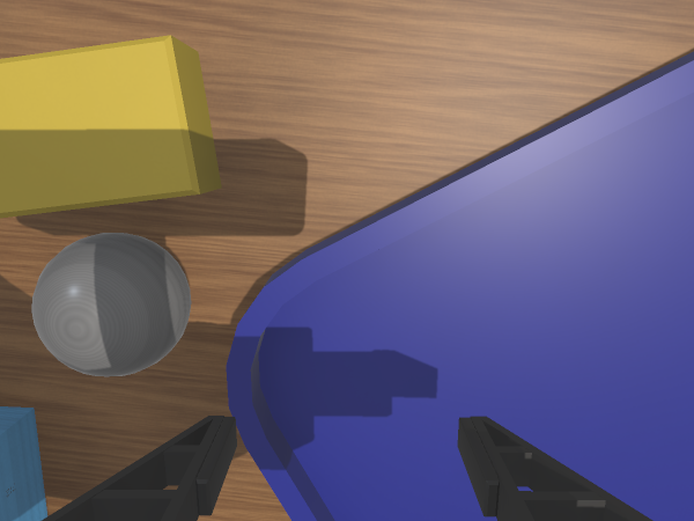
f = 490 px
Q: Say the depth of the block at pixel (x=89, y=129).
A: Looks like 4.8 inches.
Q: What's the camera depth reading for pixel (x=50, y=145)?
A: I'd say 4.8 inches.
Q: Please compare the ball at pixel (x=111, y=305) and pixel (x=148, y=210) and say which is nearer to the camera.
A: The ball at pixel (x=111, y=305) is nearer.
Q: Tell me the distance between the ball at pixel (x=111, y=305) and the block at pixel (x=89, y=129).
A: Estimated: 1.7 inches.
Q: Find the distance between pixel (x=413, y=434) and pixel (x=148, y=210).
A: About 4.4 inches, straight-line.
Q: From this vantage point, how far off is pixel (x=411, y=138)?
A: I'd estimate 5.6 inches.
